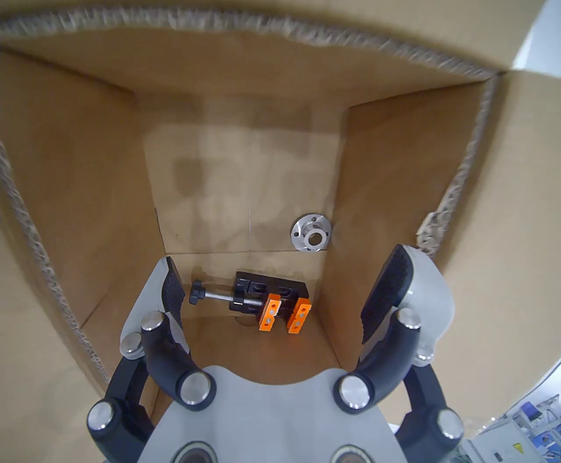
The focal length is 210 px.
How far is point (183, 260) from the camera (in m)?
0.261
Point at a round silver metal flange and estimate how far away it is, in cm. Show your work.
Pixel: (310, 233)
Edge pixels: (290, 232), (331, 232)
Size in the image = 331 - 290 = 41 px
Actual size ~ 5.0 cm
Distance = focal length * actual size / size in the image = 210 * 5.0 / 41 = 25.6 cm
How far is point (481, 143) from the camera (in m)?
0.101
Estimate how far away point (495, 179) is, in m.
0.105
